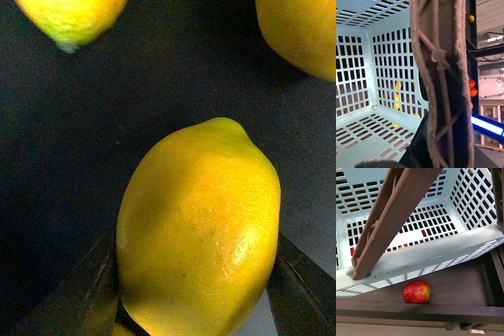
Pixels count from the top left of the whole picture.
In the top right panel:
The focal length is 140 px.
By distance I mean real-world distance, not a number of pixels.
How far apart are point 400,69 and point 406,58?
1.16 inches

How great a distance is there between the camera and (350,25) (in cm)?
28.5

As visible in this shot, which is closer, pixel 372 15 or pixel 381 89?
pixel 372 15

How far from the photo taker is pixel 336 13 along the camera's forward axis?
0.703 feet

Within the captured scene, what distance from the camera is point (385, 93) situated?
33.6 cm

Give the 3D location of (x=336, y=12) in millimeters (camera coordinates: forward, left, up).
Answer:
(213, 127, 108)

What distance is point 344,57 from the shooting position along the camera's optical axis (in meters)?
0.294

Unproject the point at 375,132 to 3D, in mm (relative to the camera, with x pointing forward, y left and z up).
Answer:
(286, 92, -100)

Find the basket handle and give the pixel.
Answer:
(444, 80)

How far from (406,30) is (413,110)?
0.529 ft

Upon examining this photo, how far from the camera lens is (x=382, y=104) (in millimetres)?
350

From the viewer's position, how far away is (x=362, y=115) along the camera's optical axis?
0.334 meters

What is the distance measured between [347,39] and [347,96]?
0.122 meters

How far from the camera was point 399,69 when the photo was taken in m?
0.302

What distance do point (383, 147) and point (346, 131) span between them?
0.310 feet

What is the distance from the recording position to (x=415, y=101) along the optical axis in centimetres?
28.6

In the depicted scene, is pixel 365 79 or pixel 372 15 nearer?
pixel 372 15
